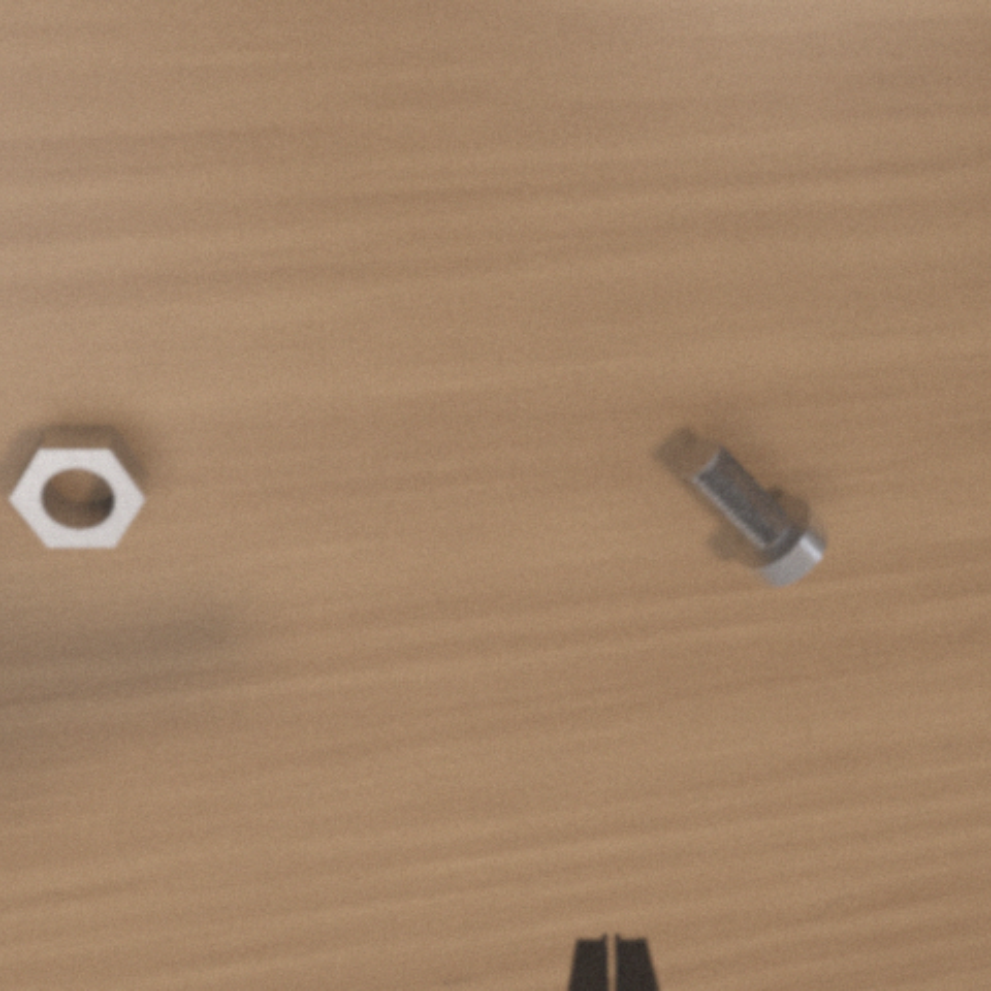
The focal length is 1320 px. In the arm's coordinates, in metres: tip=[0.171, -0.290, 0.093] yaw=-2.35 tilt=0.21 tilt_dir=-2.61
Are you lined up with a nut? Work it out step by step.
Nut: at (73, 515)
Going straight down, the gripper lands at: (485, 539)
Gap right in the picture: about -0.061 m
Gap up in the picture: about 0.015 m
Picture right, in the arm's axes = (cos(yaw), sin(yaw)) = (cos(-2.35), sin(-2.35)) = (-0.703, -0.711)
Picture up, in the arm's axes = (-sin(yaw), cos(yaw)) = (0.711, -0.703)
Move = gap right * picture right + gap up * picture up = -0.061 * (-0.703, -0.711) + 0.015 * (0.711, -0.703) = (0.054, 0.033) m
New position = tip + move = (0.171, -0.290) + (0.054, 0.033) = (0.225, -0.257) m
Distance to move = sqrt(0.054^2 + 0.033^2) = 0.063 m
Lined up (within 0.02 m)? 0.063 >= 0.02, so no
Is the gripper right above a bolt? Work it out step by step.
Bolt: at (764, 525)
Going straight down, the gripper lands at: (485, 539)
Gap right in the picture: about 0.045 m
Gap up in the picture: about 0.004 m
Picture right, in the arm's axes = (cos(yaw), sin(yaw)) = (cos(-2.35), sin(-2.35)) = (-0.703, -0.711)
Picture up, in the arm's axes = (-sin(yaw), cos(yaw)) = (0.711, -0.703)
Move = gap right * picture right + gap up * picture up = 0.045 * (-0.703, -0.711) + 0.004 * (0.711, -0.703) = (-0.029, -0.035) m
New position = tip + move = (0.171, -0.290) + (-0.029, -0.035) = (0.142, -0.325) m
Distance to move = sqrt((-0.029)^2 + (-0.035)^2) = 0.045 m
Lined up (within 0.02 m)? 0.045 >= 0.02, so no
